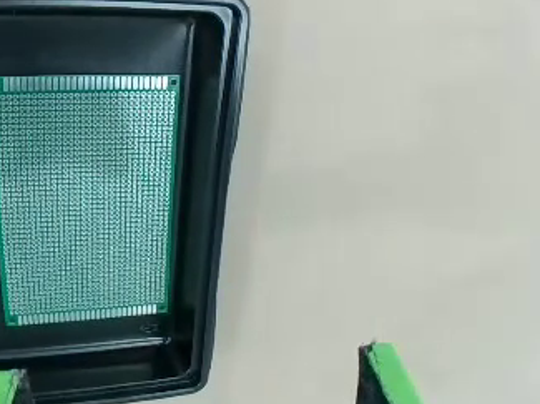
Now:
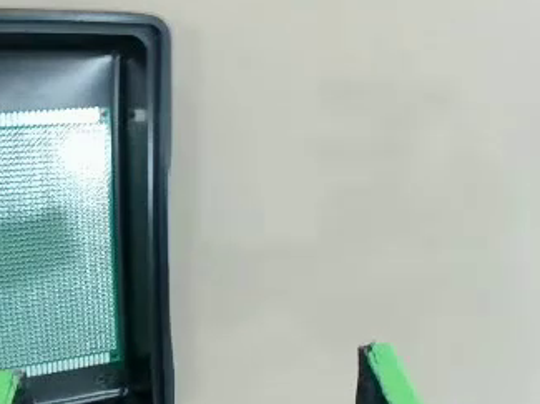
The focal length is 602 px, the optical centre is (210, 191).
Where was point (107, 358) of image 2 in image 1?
[154, 309]
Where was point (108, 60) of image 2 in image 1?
[183, 29]
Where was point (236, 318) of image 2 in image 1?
[285, 282]
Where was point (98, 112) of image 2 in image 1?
[168, 79]
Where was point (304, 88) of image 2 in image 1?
[390, 65]
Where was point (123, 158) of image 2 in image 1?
[190, 127]
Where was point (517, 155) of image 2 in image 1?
out of view
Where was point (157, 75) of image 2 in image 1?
[230, 58]
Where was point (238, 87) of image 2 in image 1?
[319, 59]
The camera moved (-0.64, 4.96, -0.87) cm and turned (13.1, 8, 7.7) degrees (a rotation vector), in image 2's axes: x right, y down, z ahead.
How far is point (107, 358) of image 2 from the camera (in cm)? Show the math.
In image 1: (154, 309)
Lens distortion: too large to triangulate
Depth ~ 27.6 cm
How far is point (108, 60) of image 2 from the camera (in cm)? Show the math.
In image 1: (183, 29)
Lens distortion: small
With the camera's turn undone = (183, 29) rotated by (-13.1, -8, -7.7) degrees = (88, 179)
Shift in y = 179 - 60 = 119 px
Pixels from centre = 179 - 191 = -12 px
Depth = (focal length * move down - pixels from centre * move ahead) / shift = (602 * 4.96 - (-12) * (-0.87)) / 119 = (2985.92 - 10.44) / 119 = 2975.48 / 119 = 25.0 cm
